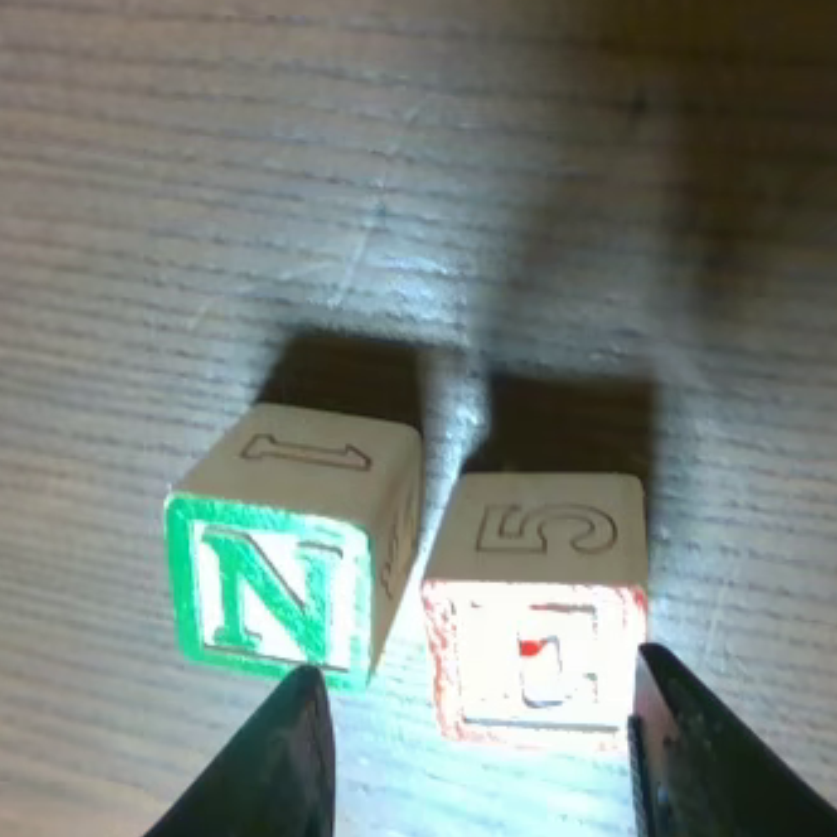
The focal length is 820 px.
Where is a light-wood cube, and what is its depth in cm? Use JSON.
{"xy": [296, 507], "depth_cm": 10.9}
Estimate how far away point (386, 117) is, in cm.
11.4
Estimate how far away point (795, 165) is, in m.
0.11
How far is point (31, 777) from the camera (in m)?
0.19
